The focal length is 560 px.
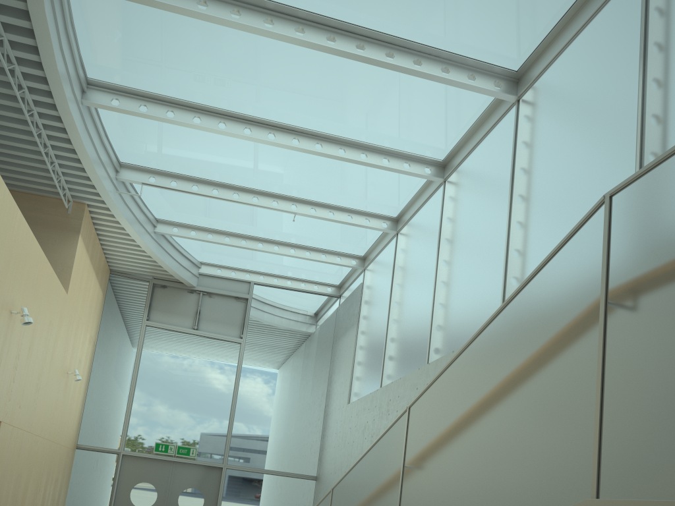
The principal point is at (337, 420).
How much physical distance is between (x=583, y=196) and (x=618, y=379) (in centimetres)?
355

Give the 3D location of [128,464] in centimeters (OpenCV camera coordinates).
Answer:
(-405, 84, 1085)

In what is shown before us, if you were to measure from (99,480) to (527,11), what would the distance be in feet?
31.7

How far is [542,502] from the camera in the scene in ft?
6.34

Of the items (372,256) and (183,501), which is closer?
(372,256)

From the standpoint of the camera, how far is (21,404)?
264 inches

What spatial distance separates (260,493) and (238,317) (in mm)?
3712

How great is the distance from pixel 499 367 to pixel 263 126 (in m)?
5.91

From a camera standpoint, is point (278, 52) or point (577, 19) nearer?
point (577, 19)

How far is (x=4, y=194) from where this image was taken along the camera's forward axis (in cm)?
517

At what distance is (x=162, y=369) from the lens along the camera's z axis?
11.2 meters

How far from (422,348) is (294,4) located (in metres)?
3.93

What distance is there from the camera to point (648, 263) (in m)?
1.63

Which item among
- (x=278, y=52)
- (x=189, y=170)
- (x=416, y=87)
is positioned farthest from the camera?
(x=189, y=170)

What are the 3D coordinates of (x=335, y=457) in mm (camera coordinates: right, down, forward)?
(-31, 697, 10539)

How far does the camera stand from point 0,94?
5994mm

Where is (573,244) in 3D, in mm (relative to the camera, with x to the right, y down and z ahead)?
(837, -627, 1990)

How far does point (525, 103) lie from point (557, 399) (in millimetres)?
5083

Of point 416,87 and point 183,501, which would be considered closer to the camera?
point 416,87

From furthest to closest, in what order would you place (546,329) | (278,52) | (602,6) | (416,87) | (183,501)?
(183,501) → (416,87) → (278,52) → (602,6) → (546,329)

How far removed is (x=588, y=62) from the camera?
4.78 meters

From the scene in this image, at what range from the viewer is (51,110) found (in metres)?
6.13

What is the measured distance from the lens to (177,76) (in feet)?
20.3
